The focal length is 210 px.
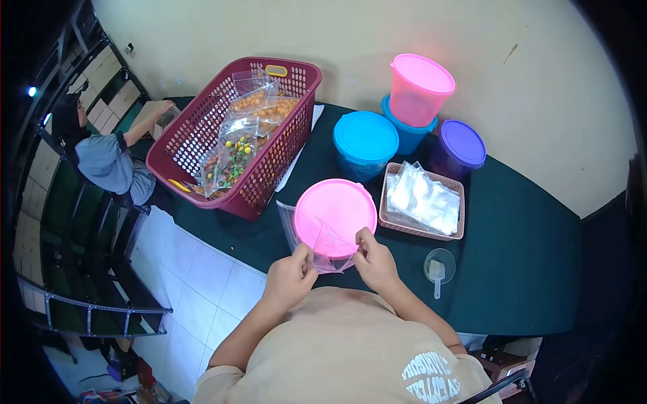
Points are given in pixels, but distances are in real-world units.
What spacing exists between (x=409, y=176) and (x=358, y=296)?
453mm

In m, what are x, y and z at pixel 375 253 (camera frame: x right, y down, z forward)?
(0.086, 0.088, 0.357)

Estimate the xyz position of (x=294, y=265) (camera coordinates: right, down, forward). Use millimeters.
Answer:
(-53, 100, 328)

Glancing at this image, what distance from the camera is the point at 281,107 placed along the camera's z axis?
0.660 metres

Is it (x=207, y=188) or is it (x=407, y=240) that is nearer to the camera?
(x=207, y=188)

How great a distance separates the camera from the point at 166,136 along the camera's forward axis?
52.0cm

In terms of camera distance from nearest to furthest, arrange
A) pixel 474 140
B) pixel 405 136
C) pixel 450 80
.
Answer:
1. pixel 450 80
2. pixel 474 140
3. pixel 405 136

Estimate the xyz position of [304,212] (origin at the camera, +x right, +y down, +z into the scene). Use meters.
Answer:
(-0.057, 0.020, 0.520)

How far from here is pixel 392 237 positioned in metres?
0.751

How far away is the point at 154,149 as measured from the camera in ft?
1.588

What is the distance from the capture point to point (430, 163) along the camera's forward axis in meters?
0.776

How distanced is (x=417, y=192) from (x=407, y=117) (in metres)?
0.268

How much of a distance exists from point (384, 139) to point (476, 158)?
0.369m

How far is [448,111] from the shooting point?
26.94 inches

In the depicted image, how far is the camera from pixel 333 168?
75.6cm

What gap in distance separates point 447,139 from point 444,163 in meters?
0.148

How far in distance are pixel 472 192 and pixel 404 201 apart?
33.3 cm

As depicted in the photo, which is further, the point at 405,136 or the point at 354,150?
the point at 405,136

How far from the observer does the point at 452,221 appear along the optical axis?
63.6cm

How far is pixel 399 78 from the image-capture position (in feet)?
1.763

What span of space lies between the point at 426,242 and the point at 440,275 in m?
0.139

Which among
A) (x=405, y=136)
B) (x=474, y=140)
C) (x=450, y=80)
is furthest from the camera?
(x=405, y=136)
